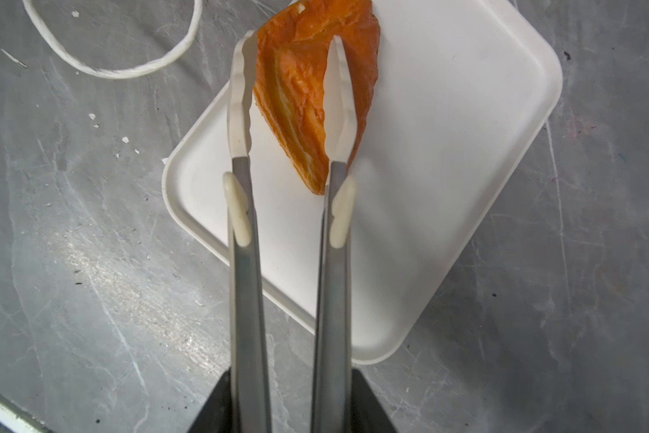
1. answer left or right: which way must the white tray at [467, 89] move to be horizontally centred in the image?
Left.
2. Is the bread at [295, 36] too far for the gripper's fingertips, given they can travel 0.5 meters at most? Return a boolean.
False
